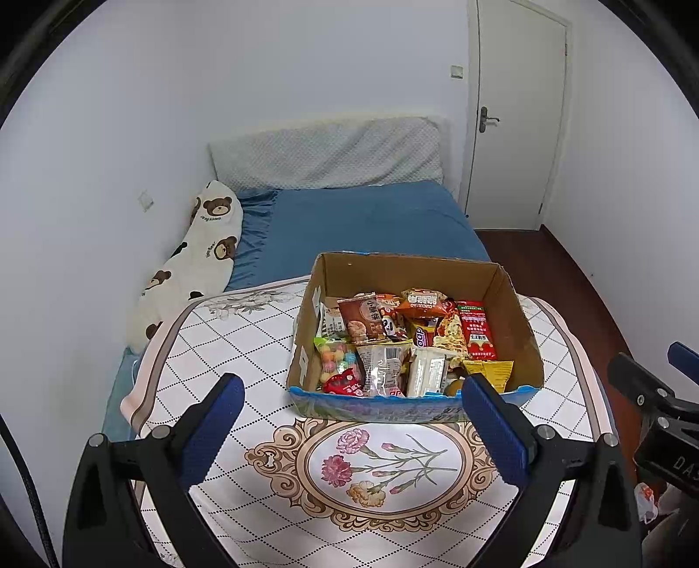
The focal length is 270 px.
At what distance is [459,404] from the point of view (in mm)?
281

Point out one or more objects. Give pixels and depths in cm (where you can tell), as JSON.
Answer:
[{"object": "blue sheet", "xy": [363, 223], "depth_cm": 123.8}, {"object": "yellow packet", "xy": [492, 372]}, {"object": "bear-print pillow", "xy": [192, 262], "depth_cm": 101.6}, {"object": "cardboard box", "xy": [516, 315], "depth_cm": 36.7}, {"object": "white flowered cloth", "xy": [245, 341], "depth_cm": 41.9}, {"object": "white door", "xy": [516, 114], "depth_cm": 118.1}]

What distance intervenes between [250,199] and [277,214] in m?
0.285

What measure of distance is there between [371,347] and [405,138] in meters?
1.390

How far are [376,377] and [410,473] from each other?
0.487ft

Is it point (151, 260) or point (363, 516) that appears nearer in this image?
point (363, 516)

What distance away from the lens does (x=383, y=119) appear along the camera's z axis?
4.143 ft

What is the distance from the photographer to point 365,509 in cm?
27.7

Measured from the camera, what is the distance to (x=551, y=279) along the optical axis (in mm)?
1476

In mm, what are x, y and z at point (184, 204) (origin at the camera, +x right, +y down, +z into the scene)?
(-855, -464, 1136)

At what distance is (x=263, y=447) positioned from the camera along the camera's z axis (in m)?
0.317

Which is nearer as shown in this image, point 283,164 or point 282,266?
point 282,266

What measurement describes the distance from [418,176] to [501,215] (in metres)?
0.805

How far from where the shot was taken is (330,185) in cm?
151.2

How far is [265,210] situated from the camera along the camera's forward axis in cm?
137.4

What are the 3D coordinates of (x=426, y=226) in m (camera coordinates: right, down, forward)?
(0.350, -0.319, 1.193)

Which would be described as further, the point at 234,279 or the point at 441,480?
the point at 234,279

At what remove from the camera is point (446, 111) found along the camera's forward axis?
1243 millimetres
